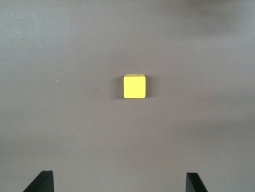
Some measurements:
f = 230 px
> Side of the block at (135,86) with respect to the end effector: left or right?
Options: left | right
right
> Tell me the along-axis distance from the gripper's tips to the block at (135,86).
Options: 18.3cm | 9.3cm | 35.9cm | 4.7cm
35.9cm
